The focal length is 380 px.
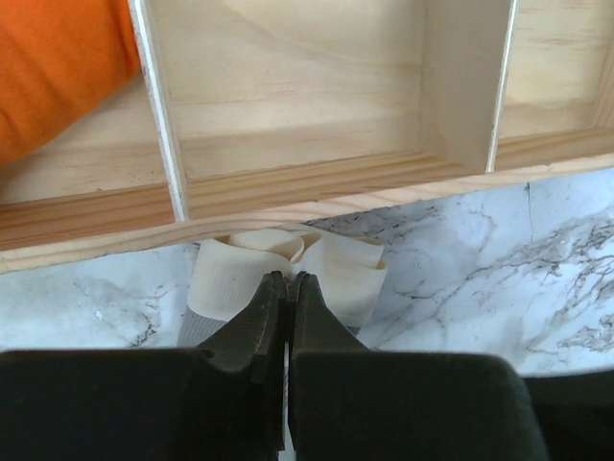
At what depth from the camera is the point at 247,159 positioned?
0.151m

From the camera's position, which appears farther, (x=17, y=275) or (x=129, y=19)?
(x=17, y=275)

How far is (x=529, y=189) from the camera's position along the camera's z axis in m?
0.213

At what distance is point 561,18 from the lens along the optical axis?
17.2 cm

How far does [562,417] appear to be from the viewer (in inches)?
4.81

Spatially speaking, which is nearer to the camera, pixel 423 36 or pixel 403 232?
pixel 423 36

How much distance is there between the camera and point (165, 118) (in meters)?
0.096

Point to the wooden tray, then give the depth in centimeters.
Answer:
(403,178), 13.5 centimeters

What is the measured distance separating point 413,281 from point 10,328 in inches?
7.50

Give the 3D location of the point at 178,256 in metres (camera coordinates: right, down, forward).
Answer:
(-0.057, 0.009, 0.163)

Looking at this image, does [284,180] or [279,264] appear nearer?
[284,180]

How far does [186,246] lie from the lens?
0.162 metres

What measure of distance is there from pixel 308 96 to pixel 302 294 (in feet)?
0.265

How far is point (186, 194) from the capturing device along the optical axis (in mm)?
107

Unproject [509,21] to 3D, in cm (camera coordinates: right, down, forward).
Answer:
(6.2, -6.6, 11.6)

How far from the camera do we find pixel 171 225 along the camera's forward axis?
0.350 feet

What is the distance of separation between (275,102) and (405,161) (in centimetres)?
5.8

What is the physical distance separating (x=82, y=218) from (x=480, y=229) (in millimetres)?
193
